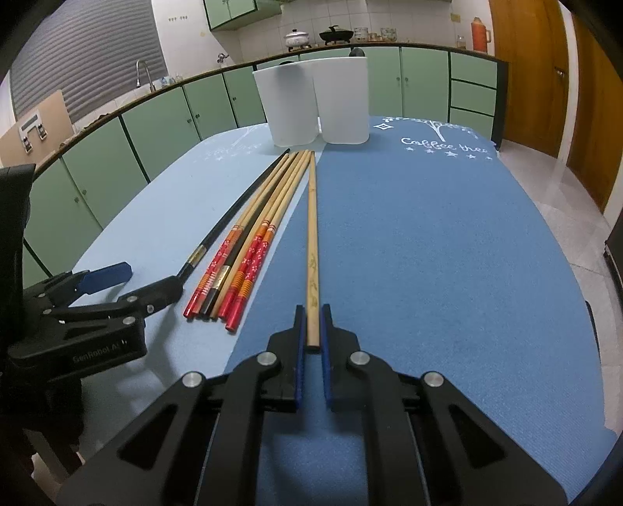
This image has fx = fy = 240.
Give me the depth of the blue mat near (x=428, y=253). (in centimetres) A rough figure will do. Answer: 15 cm.
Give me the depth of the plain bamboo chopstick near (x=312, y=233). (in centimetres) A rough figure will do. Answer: 17 cm.
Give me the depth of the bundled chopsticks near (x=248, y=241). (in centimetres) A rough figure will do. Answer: 18 cm.
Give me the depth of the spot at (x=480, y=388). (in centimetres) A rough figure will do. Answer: 8 cm.
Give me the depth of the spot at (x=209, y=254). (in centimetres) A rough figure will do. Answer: 18 cm.
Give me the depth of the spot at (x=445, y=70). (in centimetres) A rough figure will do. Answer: 111 cm.
